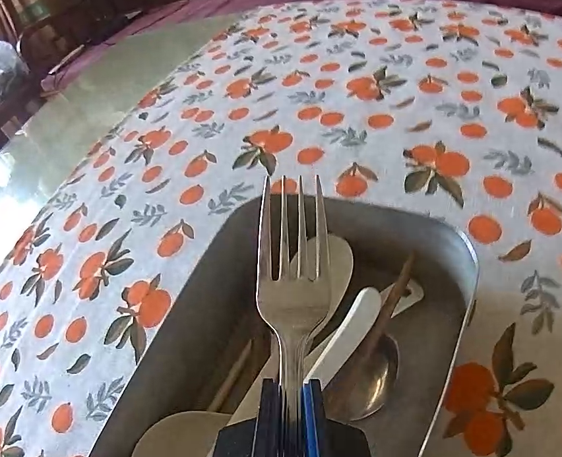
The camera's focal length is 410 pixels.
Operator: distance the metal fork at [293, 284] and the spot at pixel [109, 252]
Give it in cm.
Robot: Looks like 21.4 centimetres.
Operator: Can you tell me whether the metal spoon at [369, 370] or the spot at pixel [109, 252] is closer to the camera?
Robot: The metal spoon at [369, 370] sits closer.
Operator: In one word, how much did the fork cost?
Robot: Unknown
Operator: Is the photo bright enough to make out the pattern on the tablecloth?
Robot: Yes, the light is good enough to see the pattern clearly.
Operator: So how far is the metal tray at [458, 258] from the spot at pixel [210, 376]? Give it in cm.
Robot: Estimated: 13.8 centimetres.
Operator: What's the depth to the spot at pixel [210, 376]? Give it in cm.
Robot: The depth is 20.3 centimetres.
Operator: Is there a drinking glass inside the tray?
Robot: No, there is no drinking glass inside the tray.
